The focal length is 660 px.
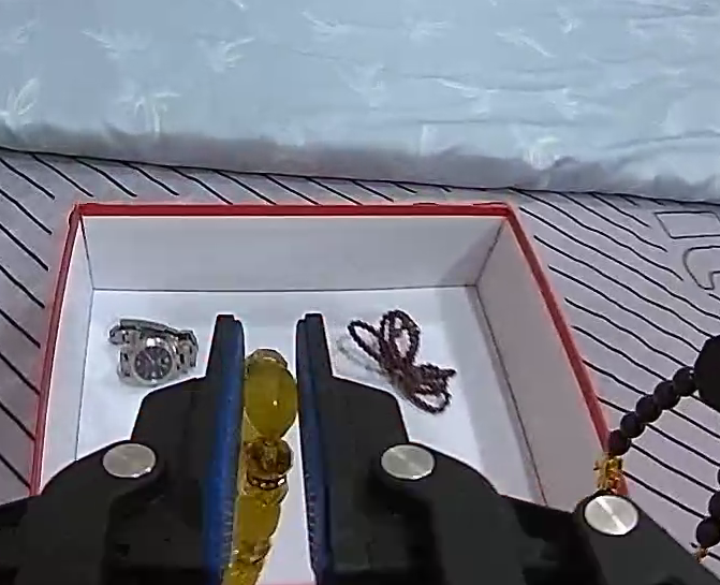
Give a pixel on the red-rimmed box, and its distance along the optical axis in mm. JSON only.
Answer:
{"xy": [504, 281], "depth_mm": 359}

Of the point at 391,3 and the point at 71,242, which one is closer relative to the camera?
the point at 71,242

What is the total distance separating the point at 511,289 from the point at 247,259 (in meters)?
0.14

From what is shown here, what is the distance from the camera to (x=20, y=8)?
16.94 inches

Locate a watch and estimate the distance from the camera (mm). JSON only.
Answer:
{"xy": [152, 351], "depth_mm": 306}

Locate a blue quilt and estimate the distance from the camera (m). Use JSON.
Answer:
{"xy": [376, 2], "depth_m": 0.530}

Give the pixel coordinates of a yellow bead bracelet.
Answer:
(265, 432)

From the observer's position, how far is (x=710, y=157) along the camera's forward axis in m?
0.49

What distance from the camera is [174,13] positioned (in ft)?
1.51

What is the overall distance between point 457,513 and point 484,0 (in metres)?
0.59

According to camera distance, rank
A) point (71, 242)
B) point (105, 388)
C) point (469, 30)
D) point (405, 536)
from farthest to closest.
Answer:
point (469, 30) > point (105, 388) > point (71, 242) > point (405, 536)

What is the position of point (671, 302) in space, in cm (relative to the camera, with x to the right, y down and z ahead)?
(21.2, 1.5, 41.7)

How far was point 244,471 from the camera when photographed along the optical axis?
12.4cm

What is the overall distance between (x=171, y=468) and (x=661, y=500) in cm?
31.9

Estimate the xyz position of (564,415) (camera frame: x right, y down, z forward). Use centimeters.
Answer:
(9.7, 6.1, 30.0)

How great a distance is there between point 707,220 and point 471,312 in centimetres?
24.8

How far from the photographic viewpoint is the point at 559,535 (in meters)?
0.08

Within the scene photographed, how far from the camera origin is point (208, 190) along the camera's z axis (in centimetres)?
39.9

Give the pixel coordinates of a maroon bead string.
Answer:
(402, 356)

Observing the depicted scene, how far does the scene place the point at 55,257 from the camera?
34.4 centimetres

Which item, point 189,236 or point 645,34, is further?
point 645,34

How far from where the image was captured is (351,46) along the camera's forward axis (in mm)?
478
